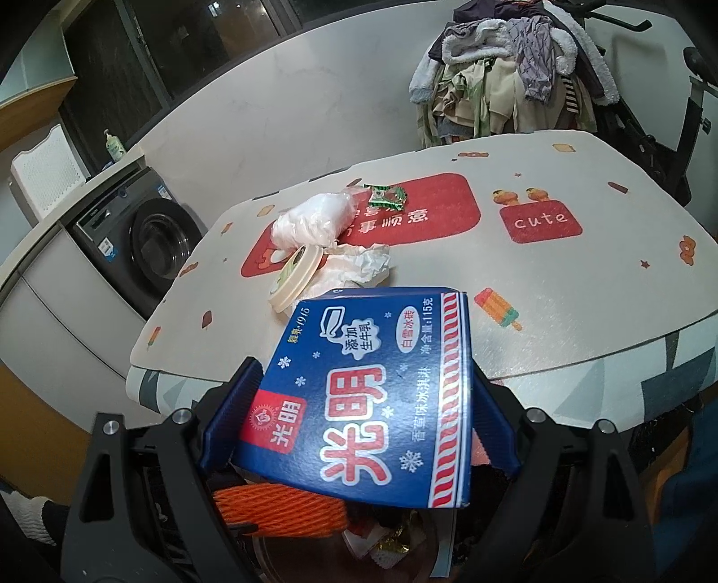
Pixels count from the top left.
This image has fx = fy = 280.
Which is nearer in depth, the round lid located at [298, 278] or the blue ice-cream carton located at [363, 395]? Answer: That's the blue ice-cream carton.
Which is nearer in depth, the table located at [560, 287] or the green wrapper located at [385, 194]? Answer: That's the table.
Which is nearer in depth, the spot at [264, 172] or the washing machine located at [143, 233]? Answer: That's the washing machine located at [143, 233].
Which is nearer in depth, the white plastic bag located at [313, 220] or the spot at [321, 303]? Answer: That's the spot at [321, 303].
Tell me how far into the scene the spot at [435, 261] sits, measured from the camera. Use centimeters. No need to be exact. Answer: 29 cm.
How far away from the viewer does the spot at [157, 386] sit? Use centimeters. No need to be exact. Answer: The depth is 32 cm.
